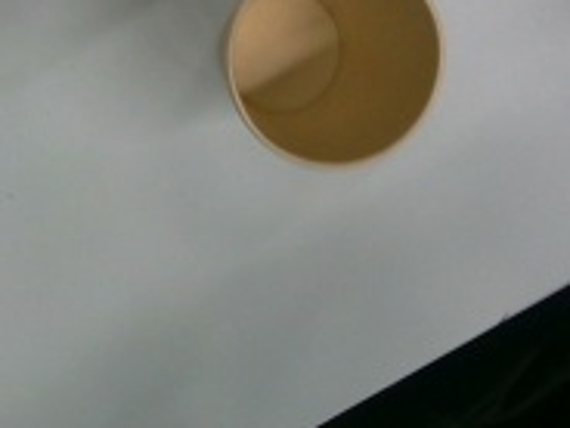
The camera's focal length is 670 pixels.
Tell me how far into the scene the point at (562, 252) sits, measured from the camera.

It's 14 inches away.

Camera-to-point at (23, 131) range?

11 inches or so.

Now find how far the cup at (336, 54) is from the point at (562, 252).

6 inches

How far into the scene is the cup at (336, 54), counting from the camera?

The cup at (336, 54) sits about 12 inches away.

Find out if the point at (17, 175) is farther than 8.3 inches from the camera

Yes.

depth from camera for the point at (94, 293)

Somewhere near 12 inches.

